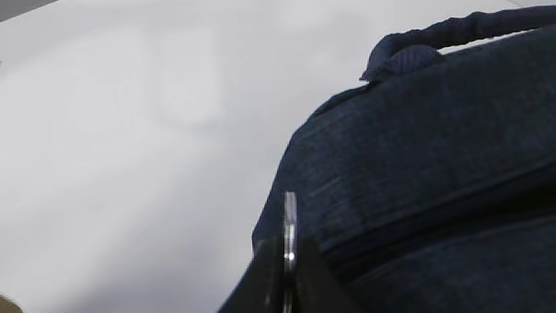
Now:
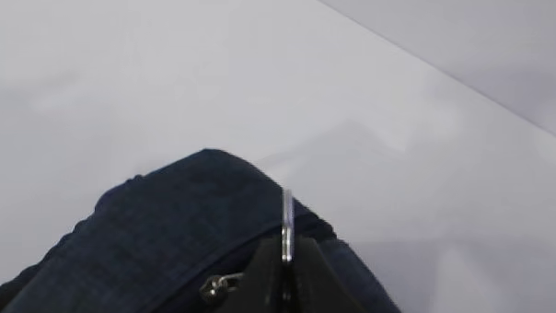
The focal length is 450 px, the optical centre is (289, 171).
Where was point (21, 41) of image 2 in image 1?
[258, 30]
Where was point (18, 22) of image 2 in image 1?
[256, 16]
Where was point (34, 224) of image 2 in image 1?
[267, 163]
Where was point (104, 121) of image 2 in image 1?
[325, 94]
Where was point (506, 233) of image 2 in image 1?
out of view
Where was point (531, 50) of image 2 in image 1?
out of view
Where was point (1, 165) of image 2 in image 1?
[241, 116]
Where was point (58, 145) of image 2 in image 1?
[287, 108]
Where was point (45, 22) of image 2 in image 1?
[277, 17]
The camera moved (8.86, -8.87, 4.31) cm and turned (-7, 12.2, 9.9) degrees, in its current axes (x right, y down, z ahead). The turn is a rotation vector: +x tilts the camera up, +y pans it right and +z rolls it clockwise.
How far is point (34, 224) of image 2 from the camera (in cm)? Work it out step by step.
In image 1: (267, 163)
Lens distortion: small
With the camera's turn undone = (267, 163) rotated by (7, -12.2, -9.9) degrees = (162, 119)
Disparity in x = 162 - 34 = 128 px
Pixels from centre = 162 - 289 = -127 px
Depth = (focal length · move right - pixels from centre · move ahead) / disparity = (450 · 8.86 - (-127) · 4.31) / 128 = (3987 - (-547.37)) / 128 = 4534.37 / 128 = 35.4 cm
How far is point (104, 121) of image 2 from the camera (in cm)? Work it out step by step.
In image 1: (325, 94)
Lens distortion: small
With the camera's turn undone = (325, 94) rotated by (7, -12.2, -9.9) degrees = (209, 38)
Disparity in x = 209 - 104 = 105 px
Pixels from centre = 209 - 289 = -80 px
Depth = (focal length · move right - pixels from centre · move ahead) / disparity = (450 · 8.86 - (-80) · 4.31) / 105 = (3987 - (-344.8)) / 105 = 4331.8 / 105 = 41.3 cm
